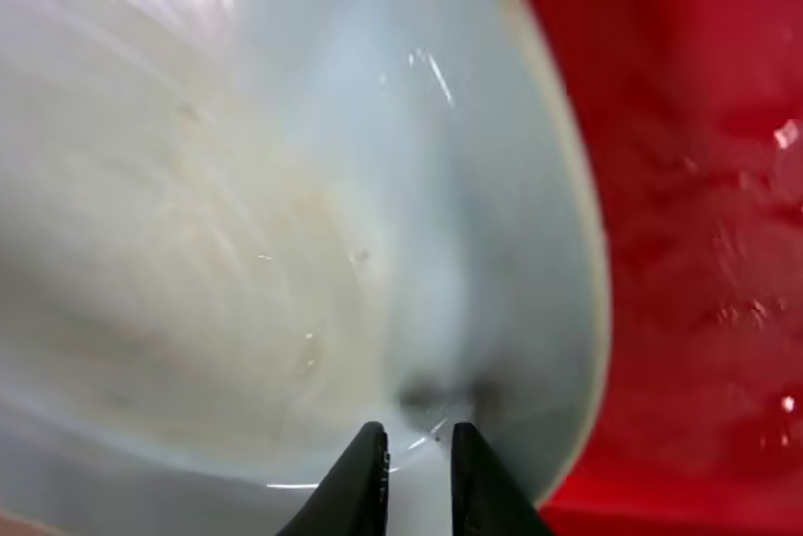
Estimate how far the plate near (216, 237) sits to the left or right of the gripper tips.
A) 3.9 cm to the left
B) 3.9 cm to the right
A)
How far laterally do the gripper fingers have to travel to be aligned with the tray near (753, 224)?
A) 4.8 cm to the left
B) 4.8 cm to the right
B)
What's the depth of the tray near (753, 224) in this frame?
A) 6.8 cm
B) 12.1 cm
A)
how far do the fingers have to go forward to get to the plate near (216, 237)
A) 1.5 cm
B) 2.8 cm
A)
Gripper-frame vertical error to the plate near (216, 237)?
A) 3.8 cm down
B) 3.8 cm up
B)
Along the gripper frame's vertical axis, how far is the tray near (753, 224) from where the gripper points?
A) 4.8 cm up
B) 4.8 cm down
A)
